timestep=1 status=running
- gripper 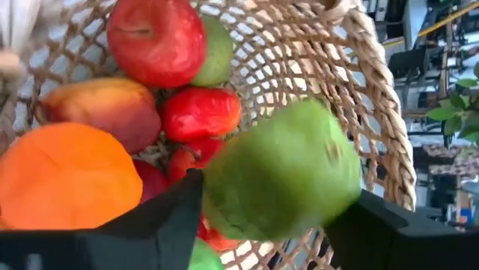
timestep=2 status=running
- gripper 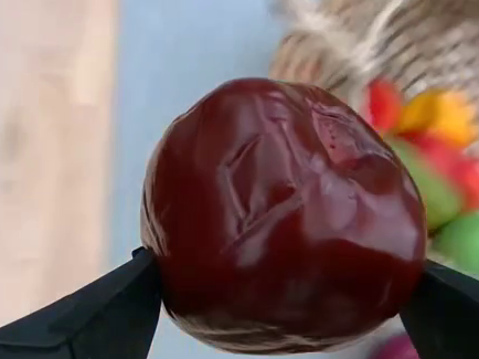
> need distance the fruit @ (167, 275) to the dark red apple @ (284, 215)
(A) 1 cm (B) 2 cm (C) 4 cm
C
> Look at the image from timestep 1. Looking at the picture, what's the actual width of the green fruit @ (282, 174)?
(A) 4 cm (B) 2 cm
A
